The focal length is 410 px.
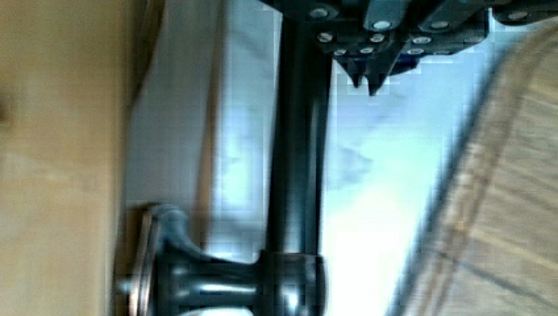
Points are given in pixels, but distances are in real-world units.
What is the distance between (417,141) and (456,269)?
67 millimetres

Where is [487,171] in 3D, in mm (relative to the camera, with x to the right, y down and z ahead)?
(105, 9, 211)

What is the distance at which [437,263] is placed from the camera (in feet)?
0.667

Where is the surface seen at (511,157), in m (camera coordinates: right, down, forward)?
(0.118, 0.002, 0.213)

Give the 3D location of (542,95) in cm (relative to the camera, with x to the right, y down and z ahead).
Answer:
(13.8, -3.1, 21.8)

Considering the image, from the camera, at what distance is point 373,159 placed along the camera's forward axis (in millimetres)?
218

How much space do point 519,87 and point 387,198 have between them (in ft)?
0.306

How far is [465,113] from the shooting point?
0.220 metres

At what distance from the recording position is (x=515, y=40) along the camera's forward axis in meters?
0.225

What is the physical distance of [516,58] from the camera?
0.222 metres

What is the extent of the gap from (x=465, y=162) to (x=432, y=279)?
0.063 meters

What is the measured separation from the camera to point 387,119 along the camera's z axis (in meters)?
0.222

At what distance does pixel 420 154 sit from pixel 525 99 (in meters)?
0.064

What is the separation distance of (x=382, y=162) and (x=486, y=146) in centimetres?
5.4

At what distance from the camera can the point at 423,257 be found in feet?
0.674

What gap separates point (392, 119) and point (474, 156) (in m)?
0.046

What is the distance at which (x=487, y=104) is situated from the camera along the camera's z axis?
21.9cm

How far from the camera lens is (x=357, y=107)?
223mm
